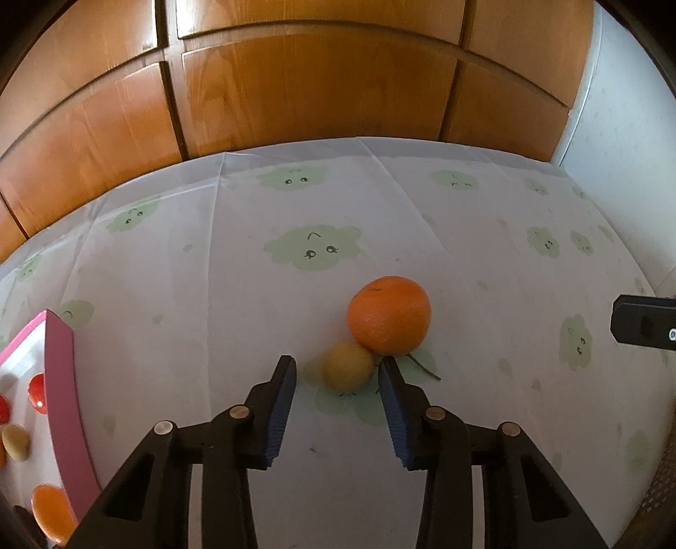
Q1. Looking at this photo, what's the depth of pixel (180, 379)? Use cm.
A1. 11.3

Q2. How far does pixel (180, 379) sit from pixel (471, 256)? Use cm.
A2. 21.1

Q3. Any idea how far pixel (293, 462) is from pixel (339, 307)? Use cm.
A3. 8.7

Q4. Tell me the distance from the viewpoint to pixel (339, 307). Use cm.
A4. 14.7

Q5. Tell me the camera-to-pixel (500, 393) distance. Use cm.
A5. 12.0

